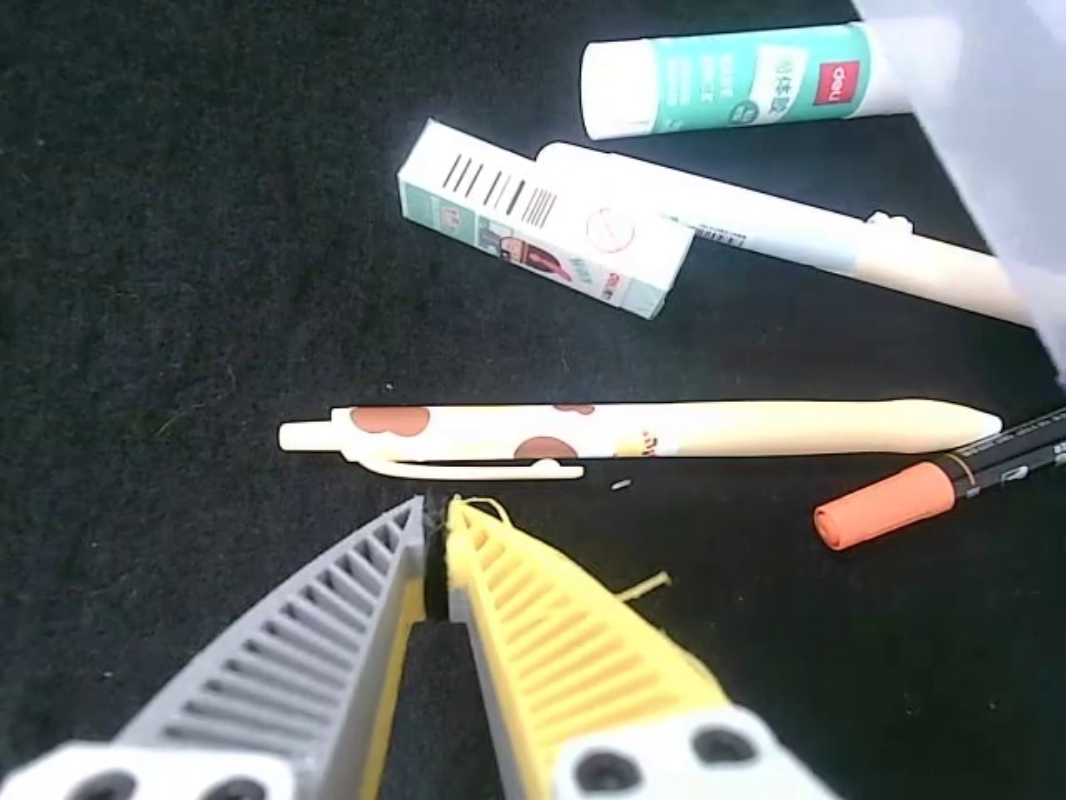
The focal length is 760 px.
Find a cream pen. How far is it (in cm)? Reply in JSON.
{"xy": [667, 427], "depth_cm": 15.5}
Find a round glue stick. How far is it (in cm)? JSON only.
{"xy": [733, 80], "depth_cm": 17.4}
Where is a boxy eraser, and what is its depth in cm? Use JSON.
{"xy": [545, 219], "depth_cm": 16.1}
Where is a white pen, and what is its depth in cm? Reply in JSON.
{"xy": [783, 225], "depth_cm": 16.9}
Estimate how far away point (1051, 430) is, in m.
0.16
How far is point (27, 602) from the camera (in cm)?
15.0
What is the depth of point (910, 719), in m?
0.15
